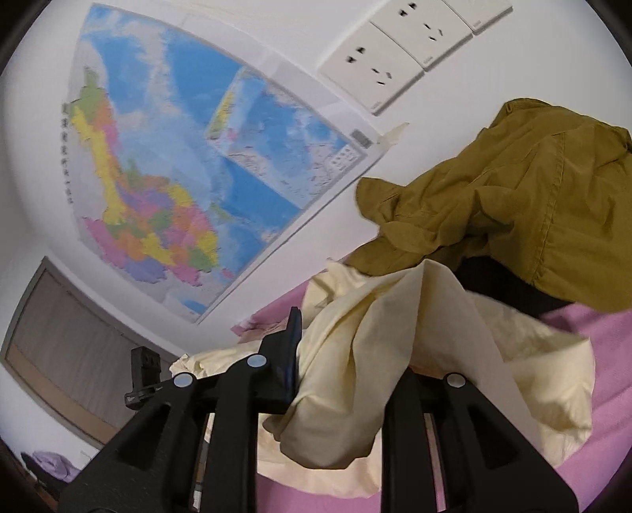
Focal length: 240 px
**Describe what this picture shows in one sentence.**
A black two-jawed gripper is at a crumpled cream garment on a pink surface, with an olive garment beside it and a colourful map and power sockets on the white wall behind.

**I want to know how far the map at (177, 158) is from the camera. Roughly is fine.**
Looks like 0.34 m.

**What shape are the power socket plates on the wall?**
They are roughly square with flat faces.

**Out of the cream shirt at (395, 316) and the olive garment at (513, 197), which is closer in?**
That would be the cream shirt.

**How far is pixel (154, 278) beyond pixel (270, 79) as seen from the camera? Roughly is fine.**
Around 0.44 m deeper.

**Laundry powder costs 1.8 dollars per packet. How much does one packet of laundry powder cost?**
1.8 dollars

